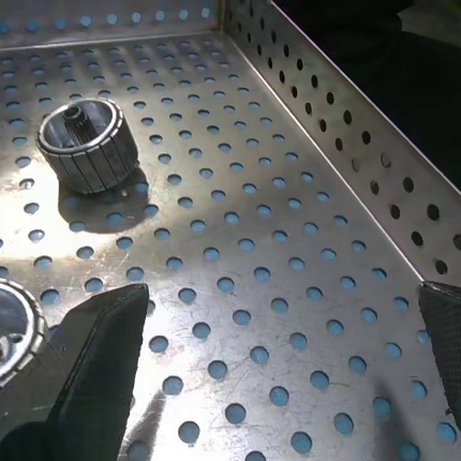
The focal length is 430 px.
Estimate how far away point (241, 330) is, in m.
0.16
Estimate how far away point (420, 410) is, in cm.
14.6
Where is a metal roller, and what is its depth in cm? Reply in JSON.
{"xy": [85, 142], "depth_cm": 19.1}
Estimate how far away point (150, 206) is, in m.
0.20
